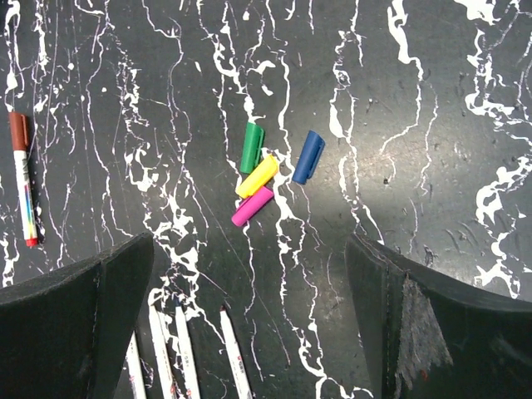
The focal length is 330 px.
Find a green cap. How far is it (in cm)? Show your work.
Pixel: (253, 139)
Opposite edges: (248, 173), (256, 125)
Size in pixels = √((256 - 248)² + (173 - 125)²) = 49 px
Real size ≈ 4.0 cm
Distance = focal length × real size / size in pixels = 330 × 4.0 / 49 = 26.9 cm
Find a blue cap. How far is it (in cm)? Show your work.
Pixel: (314, 145)
Opposite edges: (299, 182), (318, 135)
Size in pixels = √((318 - 299)² + (182 - 135)²) = 51 px
Real size ≈ 3.9 cm
Distance = focal length × real size / size in pixels = 330 × 3.9 / 51 = 25.2 cm
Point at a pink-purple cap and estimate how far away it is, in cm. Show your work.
Pixel: (253, 203)
Opposite edges: (233, 222), (268, 188)
Size in pixels = √((268 - 233)² + (222 - 188)²) = 49 px
Real size ≈ 4.1 cm
Distance = focal length × real size / size in pixels = 330 × 4.1 / 49 = 27.6 cm
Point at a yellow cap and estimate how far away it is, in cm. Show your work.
Pixel: (267, 169)
Opposite edges: (242, 196), (275, 159)
Size in pixels = √((275 - 242)² + (196 - 159)²) = 50 px
Real size ≈ 4.1 cm
Distance = focal length × real size / size in pixels = 330 × 4.1 / 50 = 27.1 cm
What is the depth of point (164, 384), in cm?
29.7
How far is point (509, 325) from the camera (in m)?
0.053
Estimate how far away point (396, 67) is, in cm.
24.7
